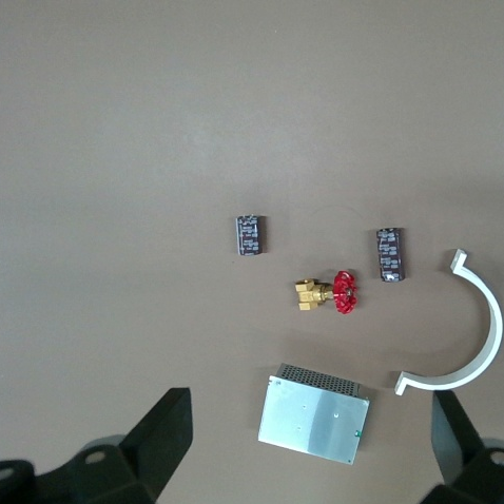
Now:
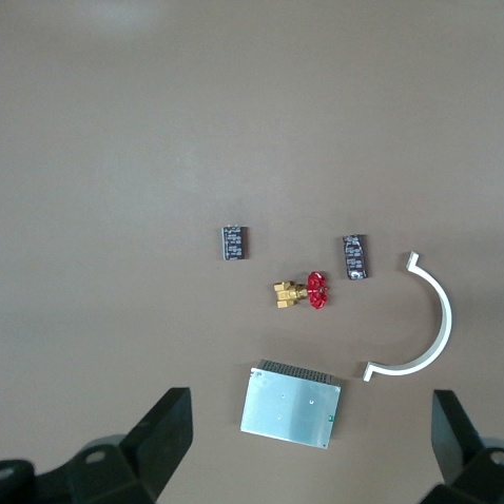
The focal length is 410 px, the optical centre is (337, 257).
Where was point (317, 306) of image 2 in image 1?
[345, 311]
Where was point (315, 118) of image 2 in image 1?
[346, 86]
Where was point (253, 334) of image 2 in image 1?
[272, 337]
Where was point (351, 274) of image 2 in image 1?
[385, 276]
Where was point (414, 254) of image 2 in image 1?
[462, 254]
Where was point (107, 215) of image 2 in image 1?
[109, 200]
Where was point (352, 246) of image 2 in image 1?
[387, 243]
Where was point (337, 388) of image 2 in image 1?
[366, 402]
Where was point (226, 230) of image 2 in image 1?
[240, 221]
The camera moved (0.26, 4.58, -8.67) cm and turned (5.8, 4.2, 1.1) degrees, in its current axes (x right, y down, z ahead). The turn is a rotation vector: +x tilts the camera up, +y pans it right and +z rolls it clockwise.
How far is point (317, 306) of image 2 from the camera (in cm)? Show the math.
Same point in image 1: (345, 311)
Lens distortion: small
Without the rotation = (345, 311) rotated by (-5.8, -4.2, -1.1) degrees = (316, 354)
Disparity in y = 354 − 306 = 48 px
Pixels from centre = 354 − 257 = 97 px
Depth = (focal length × move down − pixels from centre × move ahead) ÷ disparity = (410 × 4.58 − 97 × (-8.67)) ÷ 48 = (1877.8 − (-840.99)) ÷ 48 = 2718.79 ÷ 48 = 56.6 cm
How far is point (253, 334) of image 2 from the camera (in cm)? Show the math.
Same point in image 1: (272, 337)
Lens distortion: small
Without the rotation = (272, 337) rotated by (-5.8, -4.2, -1.1) degrees = (241, 384)
Disparity in y = 384 − 334 = 50 px
Pixels from centre = 384 − 257 = 127 px
Depth = (focal length × move down − pixels from centre × move ahead) ÷ disparity = (410 × 4.58 − 127 × (-8.67)) ÷ 50 = (1877.8 − (-1101.09)) ÷ 50 = 2978.89 ÷ 50 = 59.6 cm
